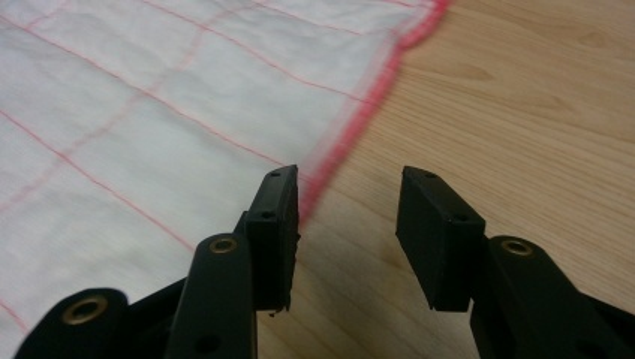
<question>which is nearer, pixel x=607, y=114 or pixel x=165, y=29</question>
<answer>Comparing pixel x=607, y=114 with pixel x=165, y=29, the nearer to the camera is pixel x=607, y=114.</answer>
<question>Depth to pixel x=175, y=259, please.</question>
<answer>Pixel x=175, y=259 sits 11.1 centimetres from the camera.</answer>
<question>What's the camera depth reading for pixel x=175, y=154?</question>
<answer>Pixel x=175, y=154 is at a depth of 13.4 centimetres.</answer>
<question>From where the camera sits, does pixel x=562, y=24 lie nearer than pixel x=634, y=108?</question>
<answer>No.</answer>
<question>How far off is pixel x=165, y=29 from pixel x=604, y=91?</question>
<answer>Taking depth into account, pixel x=604, y=91 and pixel x=165, y=29 are 22.5 centimetres apart.</answer>
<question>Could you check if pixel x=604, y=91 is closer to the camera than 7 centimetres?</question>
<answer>No.</answer>
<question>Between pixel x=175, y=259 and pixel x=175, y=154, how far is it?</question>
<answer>The 3D distance between pixel x=175, y=154 and pixel x=175, y=259 comes to 4.5 centimetres.</answer>
